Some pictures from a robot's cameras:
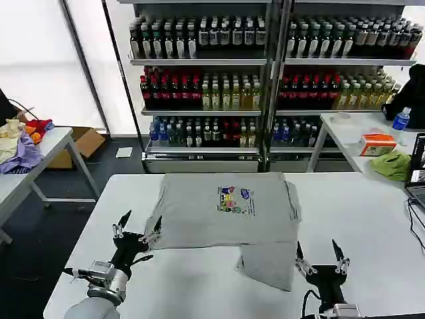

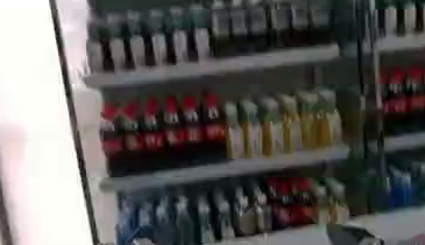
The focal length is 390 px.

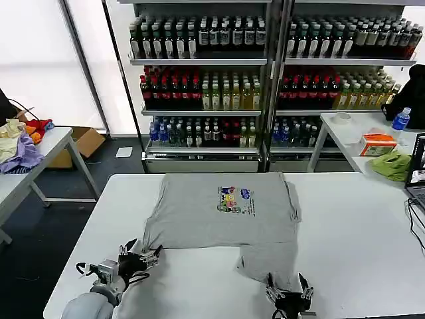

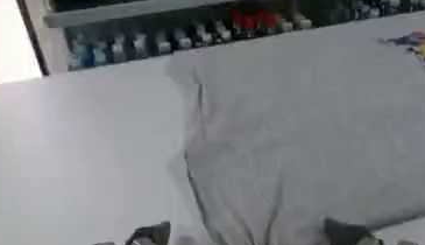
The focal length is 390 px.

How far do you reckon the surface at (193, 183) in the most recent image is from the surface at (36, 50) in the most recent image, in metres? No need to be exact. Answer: 1.0 metres
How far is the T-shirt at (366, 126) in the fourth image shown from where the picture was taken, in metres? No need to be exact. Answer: 0.3 metres
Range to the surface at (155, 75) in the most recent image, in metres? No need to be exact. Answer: 0.5 metres
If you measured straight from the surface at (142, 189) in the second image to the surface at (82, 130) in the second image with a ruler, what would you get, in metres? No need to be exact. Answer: 0.4 metres
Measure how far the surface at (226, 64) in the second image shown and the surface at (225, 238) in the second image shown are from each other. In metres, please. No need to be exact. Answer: 0.6 metres
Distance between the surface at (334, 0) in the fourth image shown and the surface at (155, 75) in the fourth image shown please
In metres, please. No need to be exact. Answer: 1.0 metres
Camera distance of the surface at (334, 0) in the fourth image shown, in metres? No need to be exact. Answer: 1.2 metres
